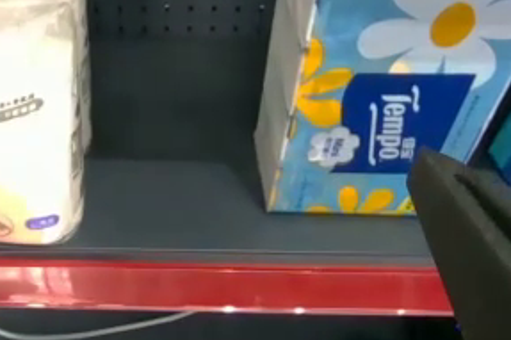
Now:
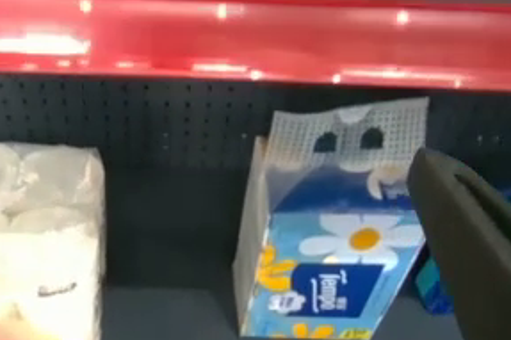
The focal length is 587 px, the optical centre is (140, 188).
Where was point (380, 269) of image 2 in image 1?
[468, 84]
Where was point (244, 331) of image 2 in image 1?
[273, 203]
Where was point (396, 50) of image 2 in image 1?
out of view
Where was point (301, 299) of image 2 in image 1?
[354, 143]
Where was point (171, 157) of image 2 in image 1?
[174, 22]
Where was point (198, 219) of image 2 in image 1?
[209, 88]
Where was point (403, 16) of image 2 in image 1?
out of view
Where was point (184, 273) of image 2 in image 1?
[192, 144]
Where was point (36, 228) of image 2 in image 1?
out of view
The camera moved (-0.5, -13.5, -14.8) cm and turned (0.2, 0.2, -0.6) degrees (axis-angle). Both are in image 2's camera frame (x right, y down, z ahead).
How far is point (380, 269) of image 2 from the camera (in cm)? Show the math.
Match in image 1: (468, 84)
Lens distortion: small
Corrected for the turn = (468, 84) rotated by (-0.2, -0.2, 0.6) degrees = (466, 90)
Parallax in y = 90 − 269 = -179 px
Pixels from centre = 90 − 188 = -98 px
Depth = (focal length × move down − pixels from centre × move ahead) / parallax = (587 × (-13.5) − (-98) × (-14.8)) / (-179) = (-7924.5 − 1450.4) / (-179) = -9374.9 / (-179) = 52.4 cm
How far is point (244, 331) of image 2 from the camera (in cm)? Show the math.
Match in image 1: (273, 203)
Lens distortion: small
Corrected for the turn = (273, 203) rotated by (-0.2, -0.2, 0.6) degrees = (271, 206)
Parallax in y = 206 − 331 = -125 px
Pixels from centre = 206 − 188 = 18 px
Depth = (focal length × move down − pixels from centre × move ahead) / parallax = (587 × (-13.5) − 18 × (-14.8)) / (-125) = (-7924.5 − (-266.4)) / (-125) = -7658.1 / (-125) = 61.3 cm
